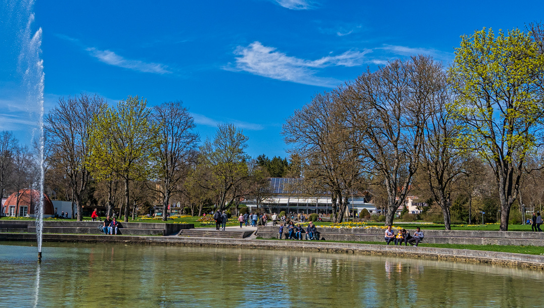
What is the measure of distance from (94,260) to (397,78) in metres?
29.6

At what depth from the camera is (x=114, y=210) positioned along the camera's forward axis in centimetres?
6580

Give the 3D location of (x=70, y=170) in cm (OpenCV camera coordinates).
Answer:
(-2231, 182, 6178)

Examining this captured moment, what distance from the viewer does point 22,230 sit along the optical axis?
38.8m

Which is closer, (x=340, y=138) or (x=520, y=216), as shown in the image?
(x=340, y=138)

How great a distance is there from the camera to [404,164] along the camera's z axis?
49888mm

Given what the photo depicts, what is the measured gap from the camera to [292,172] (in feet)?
186

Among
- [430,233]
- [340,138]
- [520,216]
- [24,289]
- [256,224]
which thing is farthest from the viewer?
[520,216]

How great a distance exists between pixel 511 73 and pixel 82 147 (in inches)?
1713

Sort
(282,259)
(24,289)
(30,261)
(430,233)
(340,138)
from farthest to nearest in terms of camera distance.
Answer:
(340,138) → (430,233) → (282,259) → (30,261) → (24,289)

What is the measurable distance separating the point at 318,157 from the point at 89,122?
25.4 m

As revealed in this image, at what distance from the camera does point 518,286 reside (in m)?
17.8

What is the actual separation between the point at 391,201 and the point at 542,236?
42.1ft

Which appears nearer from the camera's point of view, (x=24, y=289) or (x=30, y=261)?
(x=24, y=289)

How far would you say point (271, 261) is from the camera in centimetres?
2530

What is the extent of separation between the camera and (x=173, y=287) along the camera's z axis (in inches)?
603

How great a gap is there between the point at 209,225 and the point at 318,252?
2477 centimetres

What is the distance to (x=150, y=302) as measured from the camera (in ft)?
41.6

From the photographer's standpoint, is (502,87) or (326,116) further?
(326,116)

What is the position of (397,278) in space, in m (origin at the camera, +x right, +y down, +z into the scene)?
(4.15, 4.14, 19.49)

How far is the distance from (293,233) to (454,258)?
1446 cm

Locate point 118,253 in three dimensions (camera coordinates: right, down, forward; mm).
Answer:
(-7550, 4844, 27658)

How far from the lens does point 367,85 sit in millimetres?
45665
